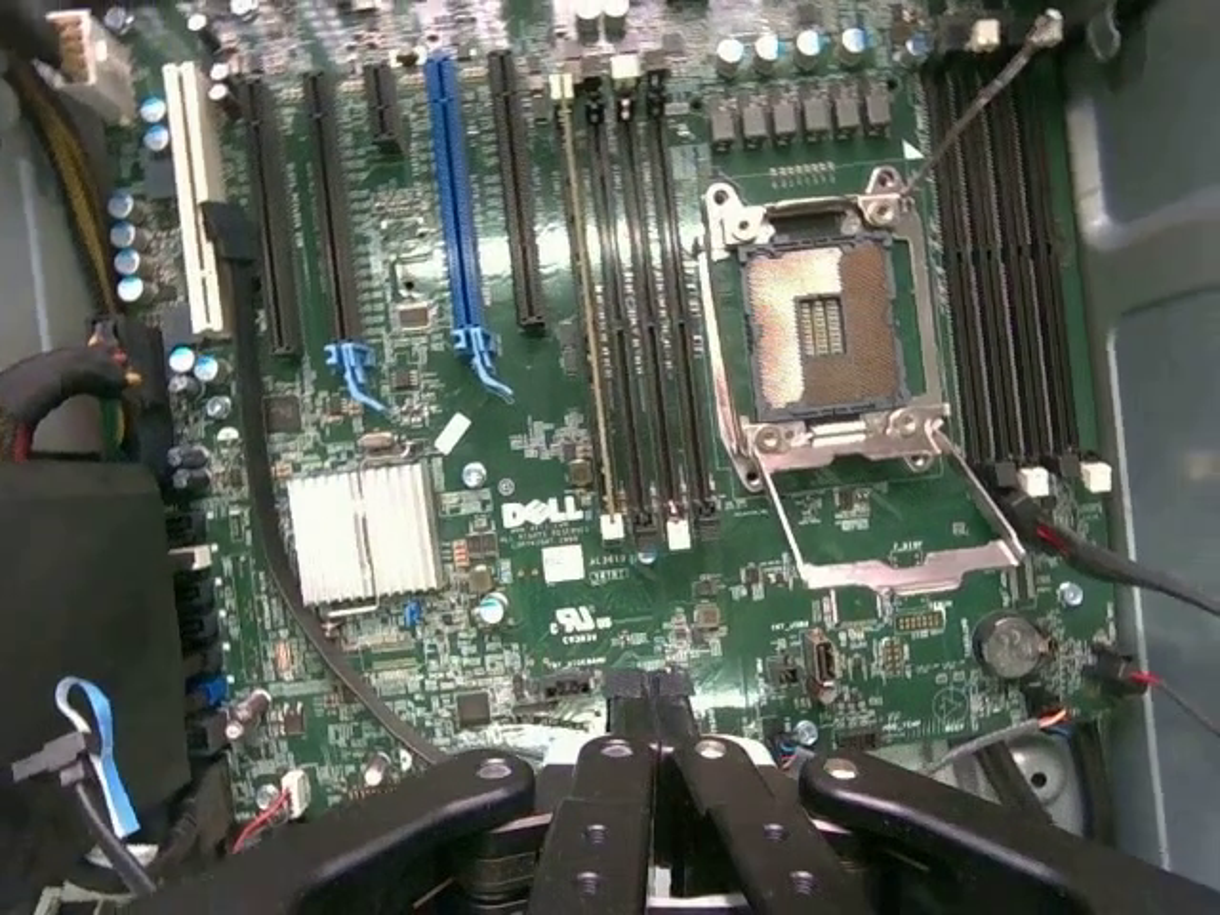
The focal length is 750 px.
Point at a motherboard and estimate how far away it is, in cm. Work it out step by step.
Location: (650, 386)
Edges: (176, 413), (1081, 313)
Apparent size = √((1081 - 176)² + (413 - 313)²) = 911 px
Real size ≈ 31.0 cm
Depth = focal length · real size / apparent size = 750 · 31.0 / 911 = 25.5 cm
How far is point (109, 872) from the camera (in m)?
0.191
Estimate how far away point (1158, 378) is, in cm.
22.9
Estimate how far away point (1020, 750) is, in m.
0.272
